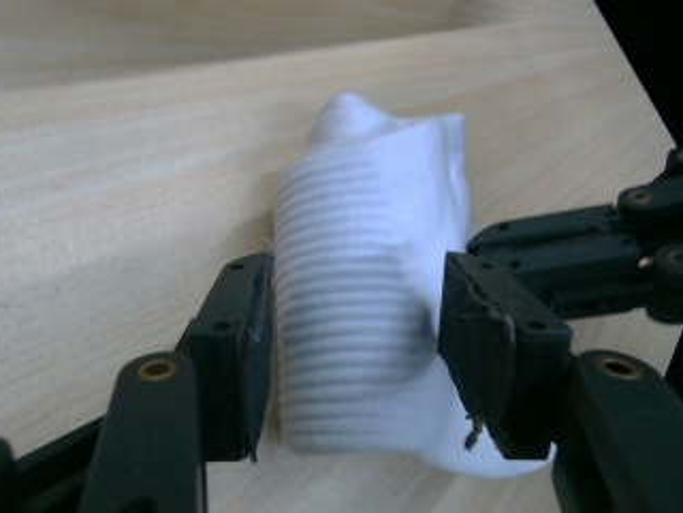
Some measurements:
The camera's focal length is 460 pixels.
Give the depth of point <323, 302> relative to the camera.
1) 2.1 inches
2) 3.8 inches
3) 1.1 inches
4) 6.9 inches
2)
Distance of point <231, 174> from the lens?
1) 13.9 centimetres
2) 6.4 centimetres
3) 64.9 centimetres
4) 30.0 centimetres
1)
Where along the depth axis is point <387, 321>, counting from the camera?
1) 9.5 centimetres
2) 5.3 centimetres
1)
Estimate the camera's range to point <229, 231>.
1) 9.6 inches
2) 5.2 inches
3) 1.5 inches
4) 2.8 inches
2)
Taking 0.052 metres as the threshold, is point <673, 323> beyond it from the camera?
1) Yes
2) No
1)
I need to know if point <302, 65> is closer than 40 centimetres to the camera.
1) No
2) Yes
2)
